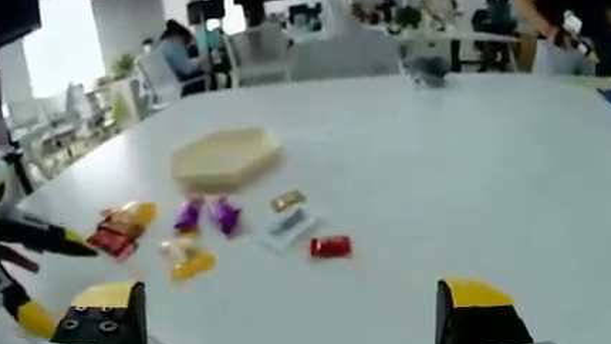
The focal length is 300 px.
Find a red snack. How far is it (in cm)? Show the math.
Position in the image: (330, 248)
Opposite edges: (310, 246), (351, 246)
Apparent size = 351 - 310 = 41 px
True size ≈ 4.3 cm
Distance = focal length · true size / apparent size = 300 · 4.3 / 41 = 31.5 cm
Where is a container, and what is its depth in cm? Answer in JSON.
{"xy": [223, 158], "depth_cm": 56.8}
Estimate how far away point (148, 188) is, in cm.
50.9
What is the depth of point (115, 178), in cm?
57.2
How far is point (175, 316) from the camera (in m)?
0.242
